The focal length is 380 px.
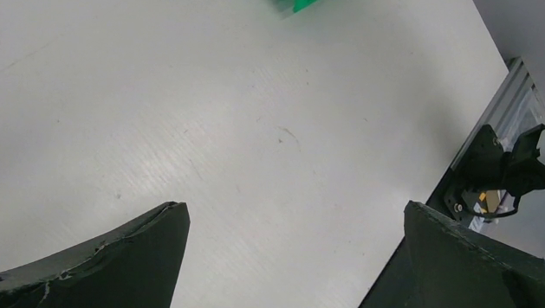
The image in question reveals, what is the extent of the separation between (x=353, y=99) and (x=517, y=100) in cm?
43.4

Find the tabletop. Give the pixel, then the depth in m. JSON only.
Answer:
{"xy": [142, 83], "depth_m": 0.377}

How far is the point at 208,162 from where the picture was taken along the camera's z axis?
401 mm

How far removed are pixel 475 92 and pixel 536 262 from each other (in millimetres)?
655

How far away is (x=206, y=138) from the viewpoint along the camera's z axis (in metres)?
0.403

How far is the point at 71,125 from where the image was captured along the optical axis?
34.4 cm

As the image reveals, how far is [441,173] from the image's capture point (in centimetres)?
58.2

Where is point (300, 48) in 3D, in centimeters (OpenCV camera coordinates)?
(3.5, -13.2, 47.2)

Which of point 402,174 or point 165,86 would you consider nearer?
point 165,86

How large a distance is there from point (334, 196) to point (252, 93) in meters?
0.166

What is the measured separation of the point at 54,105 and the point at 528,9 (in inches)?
30.67

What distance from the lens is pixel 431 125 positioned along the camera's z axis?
580mm

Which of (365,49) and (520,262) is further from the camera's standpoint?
(365,49)

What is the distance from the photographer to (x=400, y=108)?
0.550 m

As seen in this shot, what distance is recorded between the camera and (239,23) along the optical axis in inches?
17.13

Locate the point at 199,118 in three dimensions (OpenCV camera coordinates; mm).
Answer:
(-75, -36, 401)

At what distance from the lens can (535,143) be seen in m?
0.504
